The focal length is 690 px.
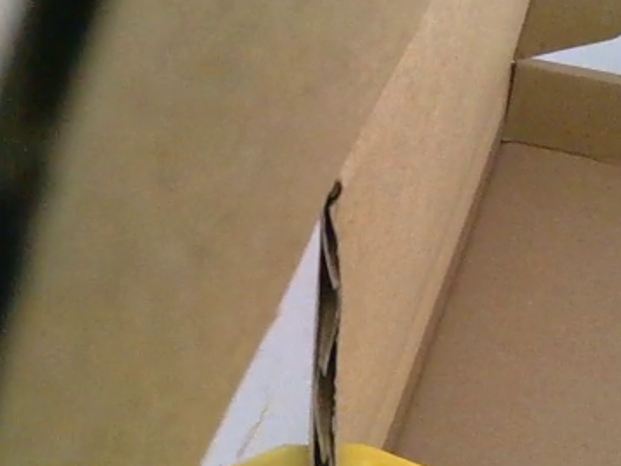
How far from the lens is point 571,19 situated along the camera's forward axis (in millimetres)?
325

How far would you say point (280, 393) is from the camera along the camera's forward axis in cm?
28.5

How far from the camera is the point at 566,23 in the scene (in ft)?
1.073

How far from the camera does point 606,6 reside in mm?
317

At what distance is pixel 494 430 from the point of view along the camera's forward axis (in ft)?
0.862

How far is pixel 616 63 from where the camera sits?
41.8cm

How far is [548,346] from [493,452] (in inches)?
2.14

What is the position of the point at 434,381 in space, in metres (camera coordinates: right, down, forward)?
(0.050, 0.060, 0.277)

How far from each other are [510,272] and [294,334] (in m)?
0.101

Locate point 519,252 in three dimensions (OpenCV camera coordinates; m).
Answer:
(0.096, 0.009, 0.316)

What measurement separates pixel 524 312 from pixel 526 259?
0.029m

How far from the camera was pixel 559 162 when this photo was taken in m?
0.352

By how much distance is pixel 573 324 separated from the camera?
0.291 m

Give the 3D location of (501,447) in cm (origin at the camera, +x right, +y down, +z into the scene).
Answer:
(7.2, 8.1, 25.8)

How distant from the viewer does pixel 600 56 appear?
424mm
